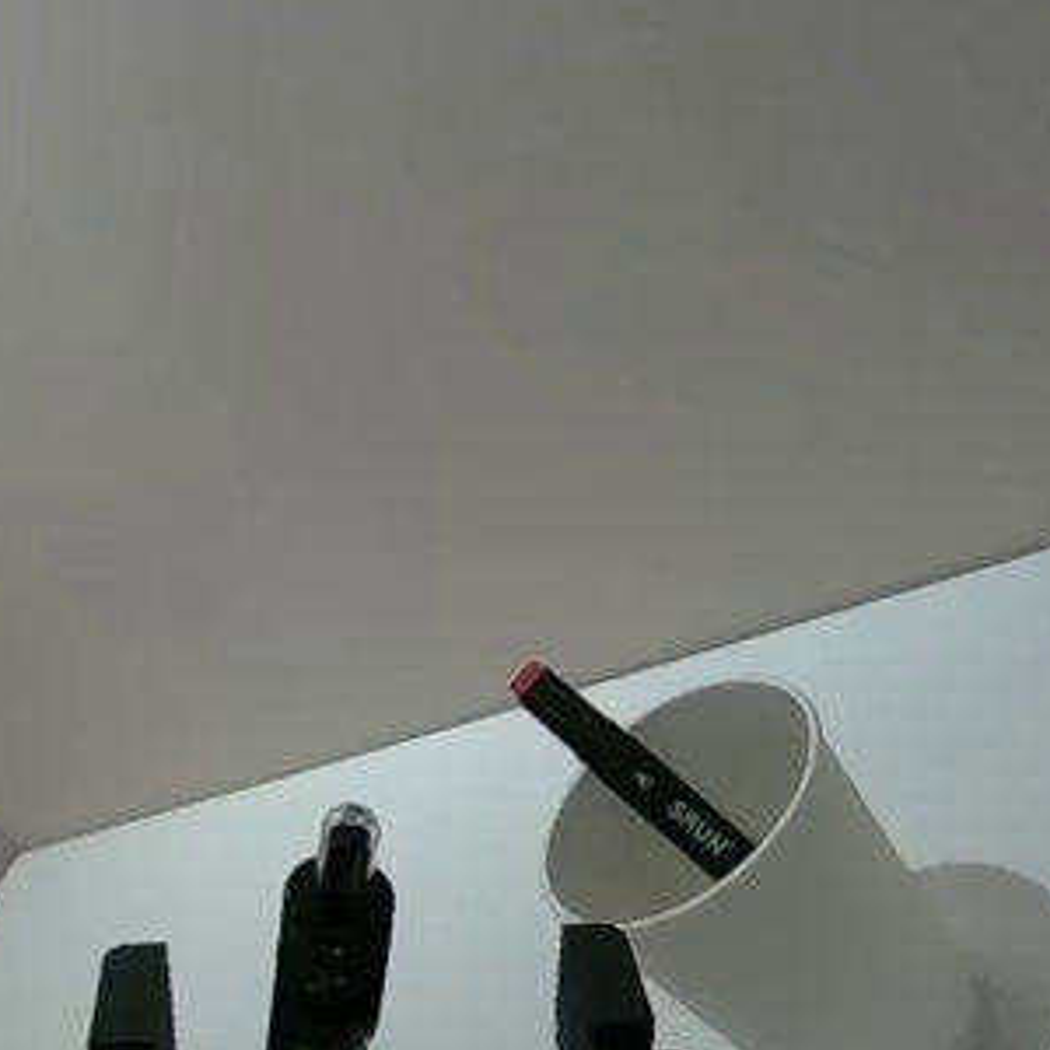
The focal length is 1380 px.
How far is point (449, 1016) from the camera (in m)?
0.578
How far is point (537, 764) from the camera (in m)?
0.664
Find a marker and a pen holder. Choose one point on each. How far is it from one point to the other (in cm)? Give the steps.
Marker: at (624, 764), depth: about 39.6 cm
Pen holder: at (817, 957), depth: about 35.3 cm
Difference across the image: about 6.0 cm
Depth difference = 39.6 - 35.3 = 4.3 cm
Straight-line distance = sqrt(difference across the image^2 + depth difference^2) = sqrt(6.0^2 + 4.3^2) = 7.4 cm
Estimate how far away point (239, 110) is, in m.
0.529
